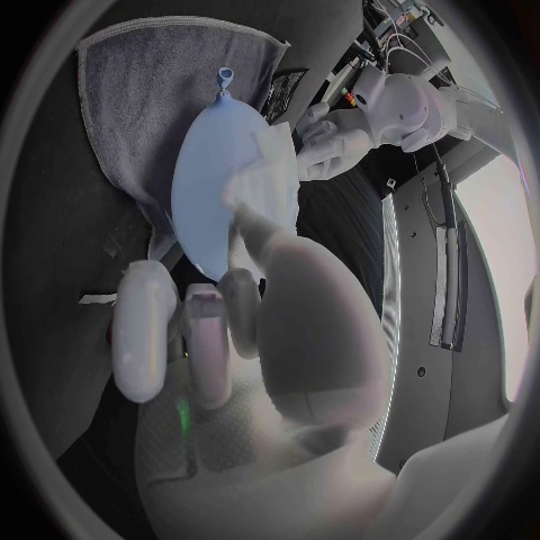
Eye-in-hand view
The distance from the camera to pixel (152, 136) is 10 cm.
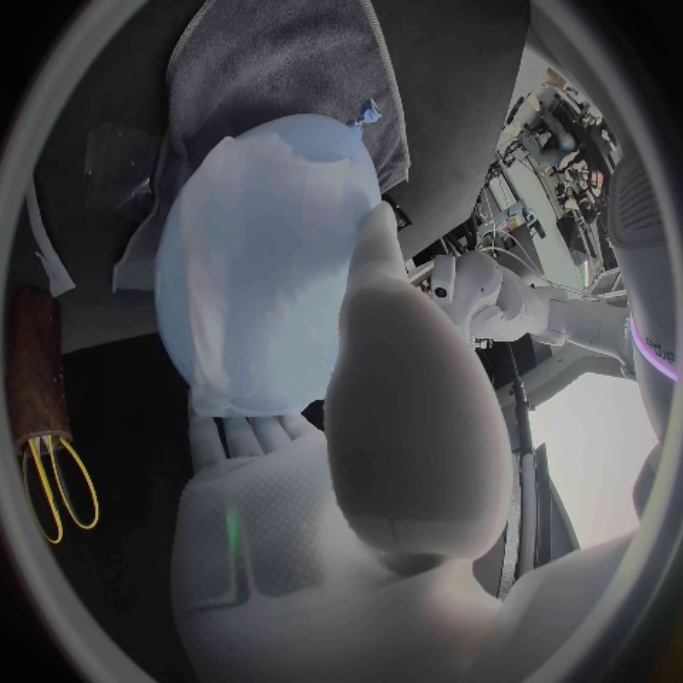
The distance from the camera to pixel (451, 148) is 21 cm.
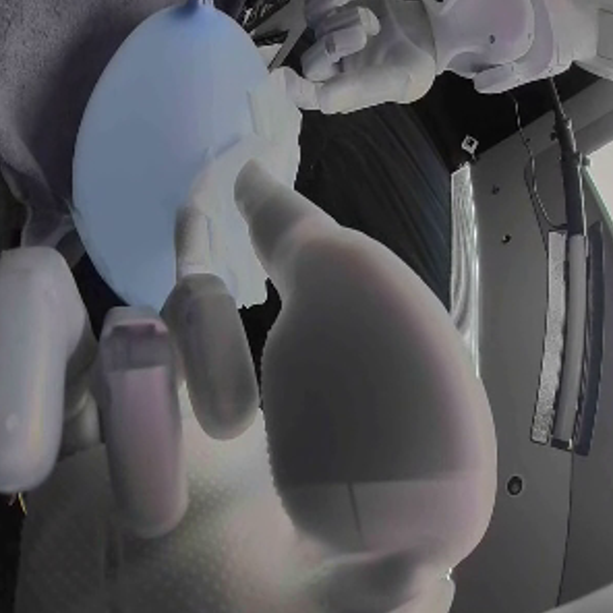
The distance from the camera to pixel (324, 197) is 114 cm.
